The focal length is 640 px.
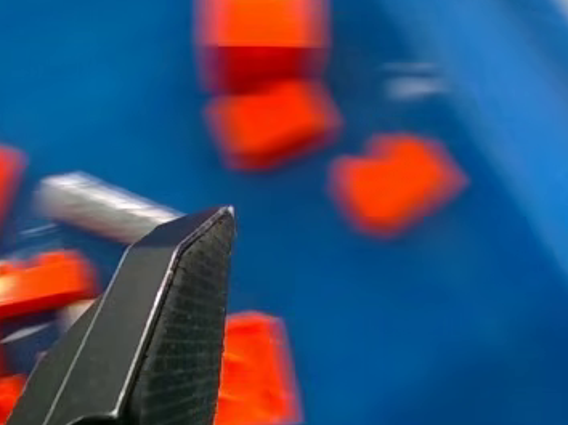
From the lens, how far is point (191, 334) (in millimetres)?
77

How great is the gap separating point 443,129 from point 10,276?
0.443ft

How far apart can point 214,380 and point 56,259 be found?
10.8 cm

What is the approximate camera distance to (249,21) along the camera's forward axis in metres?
0.192

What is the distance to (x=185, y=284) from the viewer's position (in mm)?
76

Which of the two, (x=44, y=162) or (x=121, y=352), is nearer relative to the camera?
(x=121, y=352)

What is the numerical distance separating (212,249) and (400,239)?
110mm

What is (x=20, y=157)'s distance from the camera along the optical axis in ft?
0.634

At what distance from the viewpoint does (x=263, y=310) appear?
182mm

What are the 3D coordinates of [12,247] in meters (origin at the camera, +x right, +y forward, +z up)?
(-0.077, 0.183, -0.010)

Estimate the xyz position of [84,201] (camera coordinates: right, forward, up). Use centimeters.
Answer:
(-5.7, 18.3, 0.3)

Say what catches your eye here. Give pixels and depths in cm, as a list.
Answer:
- battery [105,209]: 18.2 cm

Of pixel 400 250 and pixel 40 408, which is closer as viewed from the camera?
pixel 40 408

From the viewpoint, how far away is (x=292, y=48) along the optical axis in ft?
0.635

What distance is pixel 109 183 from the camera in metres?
0.192

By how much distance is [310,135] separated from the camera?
0.646ft

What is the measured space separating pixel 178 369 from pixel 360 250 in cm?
12.1
